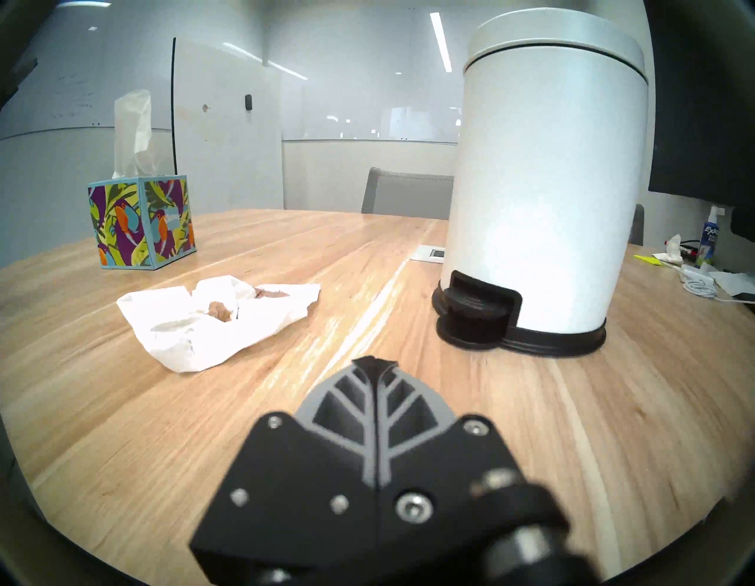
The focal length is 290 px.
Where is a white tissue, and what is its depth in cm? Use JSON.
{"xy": [171, 324], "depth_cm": 18.7}
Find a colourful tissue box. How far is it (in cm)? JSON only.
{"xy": [140, 214], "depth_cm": 34.8}
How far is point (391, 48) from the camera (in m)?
2.342
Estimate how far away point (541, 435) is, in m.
0.148
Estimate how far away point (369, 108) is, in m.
2.577
